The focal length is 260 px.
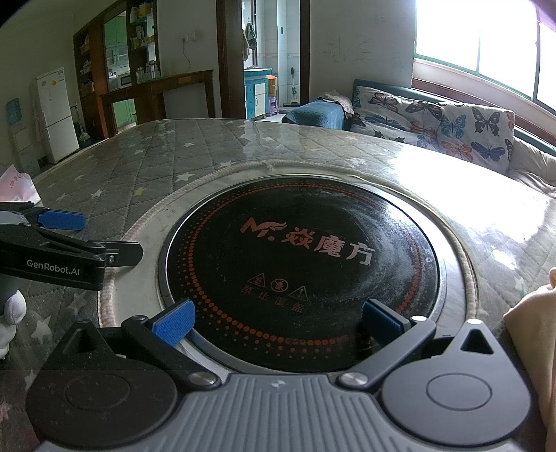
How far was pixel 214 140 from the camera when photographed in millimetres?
417

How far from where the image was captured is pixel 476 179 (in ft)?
1.044

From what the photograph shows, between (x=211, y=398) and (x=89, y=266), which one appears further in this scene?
(x=89, y=266)

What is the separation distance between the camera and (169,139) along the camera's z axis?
0.449 m

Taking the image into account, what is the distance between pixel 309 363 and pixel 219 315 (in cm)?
6.3

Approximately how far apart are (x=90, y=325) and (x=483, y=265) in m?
0.271

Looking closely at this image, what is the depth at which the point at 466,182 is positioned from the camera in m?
0.307

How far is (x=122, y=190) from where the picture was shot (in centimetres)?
28.7

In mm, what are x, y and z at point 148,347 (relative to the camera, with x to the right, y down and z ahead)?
(-42, 34, 71)

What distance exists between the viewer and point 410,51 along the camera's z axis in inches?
49.90

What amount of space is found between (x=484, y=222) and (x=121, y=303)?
36.4 cm

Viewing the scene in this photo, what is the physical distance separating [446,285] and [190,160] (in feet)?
1.139

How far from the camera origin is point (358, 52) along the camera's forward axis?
1.436 metres

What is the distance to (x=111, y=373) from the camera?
0.052 meters

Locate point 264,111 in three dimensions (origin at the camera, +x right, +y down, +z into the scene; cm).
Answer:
(-18.7, -176.9, 320.0)

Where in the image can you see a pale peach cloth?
[532,316]

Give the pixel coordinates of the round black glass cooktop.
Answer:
[302,257]

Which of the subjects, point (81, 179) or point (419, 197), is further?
point (81, 179)

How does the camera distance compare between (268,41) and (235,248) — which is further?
(268,41)
